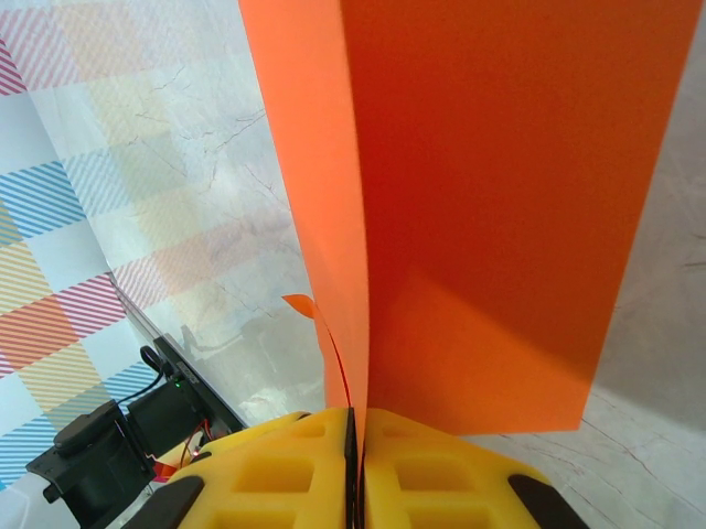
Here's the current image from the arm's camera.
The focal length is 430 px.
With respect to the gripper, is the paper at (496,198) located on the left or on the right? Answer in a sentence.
The paper at (496,198) is positioned to the gripper's right.
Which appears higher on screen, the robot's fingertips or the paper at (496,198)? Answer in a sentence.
The paper at (496,198) is higher in the picture.
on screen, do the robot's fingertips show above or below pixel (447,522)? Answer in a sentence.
The robot's fingertips appear above pixel (447,522) in the frame.
